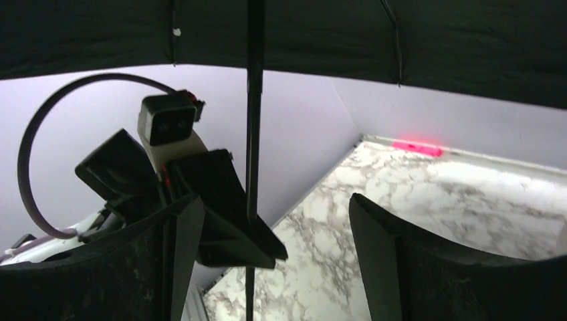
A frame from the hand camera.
fingertip plane to the thin black shaft located at column 257, row 53: 94 millimetres
side shift to align with the thin black shaft located at column 257, row 53: Left 13 millimetres
